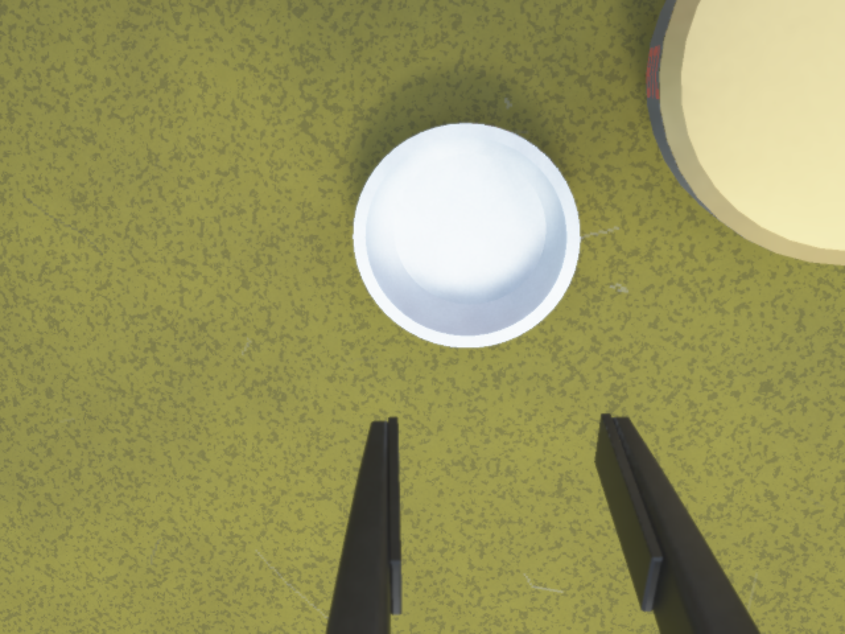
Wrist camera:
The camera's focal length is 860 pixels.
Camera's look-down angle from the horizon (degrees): 73°
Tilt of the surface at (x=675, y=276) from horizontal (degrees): 0°
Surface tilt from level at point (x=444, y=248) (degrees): 0°
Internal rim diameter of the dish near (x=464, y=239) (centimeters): 5 cm
